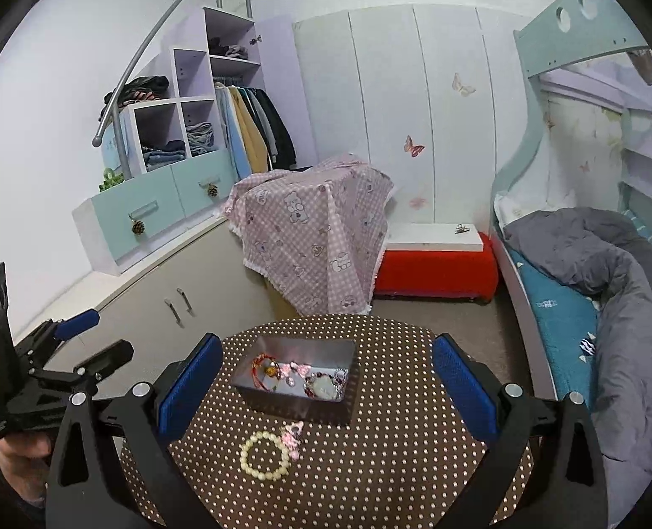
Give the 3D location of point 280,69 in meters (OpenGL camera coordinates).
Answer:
(-0.285, 1.219, -1.274)

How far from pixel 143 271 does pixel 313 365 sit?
682mm

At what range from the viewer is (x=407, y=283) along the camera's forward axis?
1439mm

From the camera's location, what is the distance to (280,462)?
240mm

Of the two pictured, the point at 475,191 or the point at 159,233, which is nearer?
the point at 159,233

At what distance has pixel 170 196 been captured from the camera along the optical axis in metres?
0.870

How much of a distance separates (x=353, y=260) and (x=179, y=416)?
0.966 meters

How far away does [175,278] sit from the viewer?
822mm

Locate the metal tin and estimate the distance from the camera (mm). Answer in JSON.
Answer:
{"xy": [302, 403], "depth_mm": 262}

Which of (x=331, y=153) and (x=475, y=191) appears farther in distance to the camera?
(x=331, y=153)

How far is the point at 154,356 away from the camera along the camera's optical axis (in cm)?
71.2

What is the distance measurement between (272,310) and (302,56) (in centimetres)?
159.3

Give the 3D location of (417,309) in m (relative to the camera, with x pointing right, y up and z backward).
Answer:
(0.537, -0.267, -1.453)

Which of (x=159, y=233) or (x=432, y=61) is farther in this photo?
(x=432, y=61)

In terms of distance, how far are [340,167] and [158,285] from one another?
3.258 ft

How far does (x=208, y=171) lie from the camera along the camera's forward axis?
40.89 inches

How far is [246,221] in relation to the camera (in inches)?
43.36

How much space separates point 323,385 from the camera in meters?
0.331
